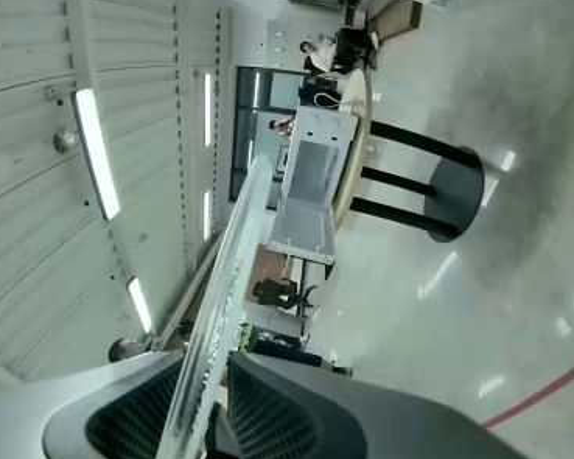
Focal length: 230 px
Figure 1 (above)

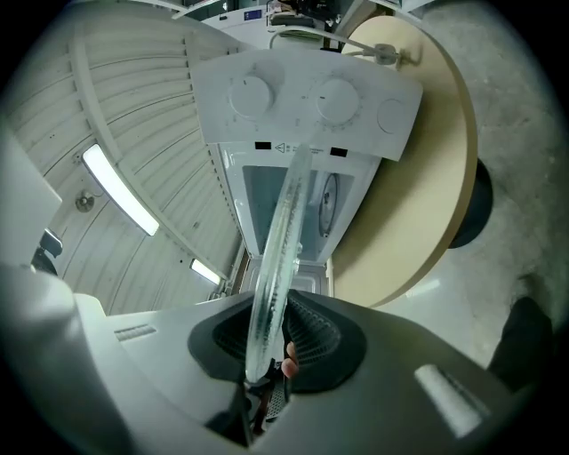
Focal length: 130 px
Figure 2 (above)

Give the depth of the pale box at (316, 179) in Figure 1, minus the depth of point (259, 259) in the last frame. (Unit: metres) 0.80 meters
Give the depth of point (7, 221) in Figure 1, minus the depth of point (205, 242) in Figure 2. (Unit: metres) -2.30 meters
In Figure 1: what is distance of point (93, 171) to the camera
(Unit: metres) 1.65 meters
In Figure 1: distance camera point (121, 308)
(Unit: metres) 3.13 meters
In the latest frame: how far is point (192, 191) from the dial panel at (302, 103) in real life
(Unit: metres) 3.33 meters
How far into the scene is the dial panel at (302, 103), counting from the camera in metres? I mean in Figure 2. 0.11 meters
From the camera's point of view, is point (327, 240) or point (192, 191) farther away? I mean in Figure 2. Point (192, 191)
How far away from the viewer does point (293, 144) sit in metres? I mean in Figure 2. 0.16 meters
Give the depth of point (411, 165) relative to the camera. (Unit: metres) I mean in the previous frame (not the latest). 2.25 meters
